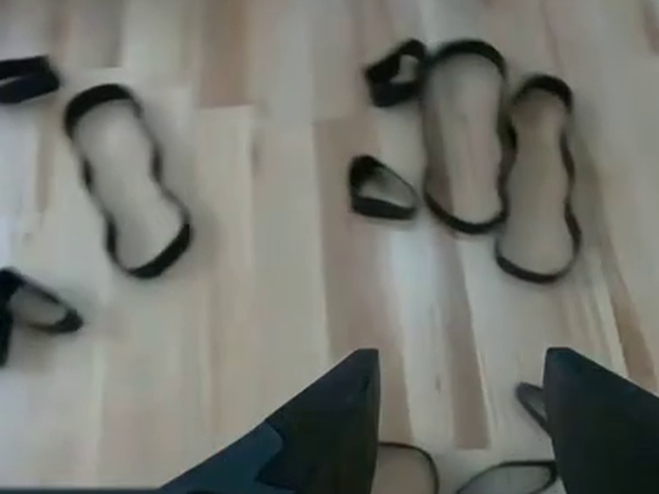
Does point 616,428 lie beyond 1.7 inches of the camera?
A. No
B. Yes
B
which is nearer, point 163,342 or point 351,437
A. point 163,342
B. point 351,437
B
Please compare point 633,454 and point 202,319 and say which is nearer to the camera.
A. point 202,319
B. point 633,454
B
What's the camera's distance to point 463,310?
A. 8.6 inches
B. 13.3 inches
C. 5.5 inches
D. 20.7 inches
B
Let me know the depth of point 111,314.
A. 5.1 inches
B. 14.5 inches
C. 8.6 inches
B
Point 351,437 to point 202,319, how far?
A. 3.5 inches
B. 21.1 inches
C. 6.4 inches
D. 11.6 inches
D
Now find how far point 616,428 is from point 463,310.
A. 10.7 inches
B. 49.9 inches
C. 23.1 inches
A
